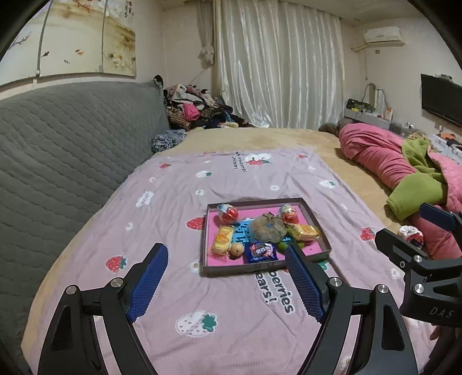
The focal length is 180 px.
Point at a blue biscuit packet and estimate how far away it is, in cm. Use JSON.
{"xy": [255, 251], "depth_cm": 39.0}
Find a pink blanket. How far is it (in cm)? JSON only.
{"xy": [372, 146], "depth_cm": 69.7}
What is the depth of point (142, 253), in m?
0.409
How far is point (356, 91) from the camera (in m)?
2.182
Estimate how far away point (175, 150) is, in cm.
116.4
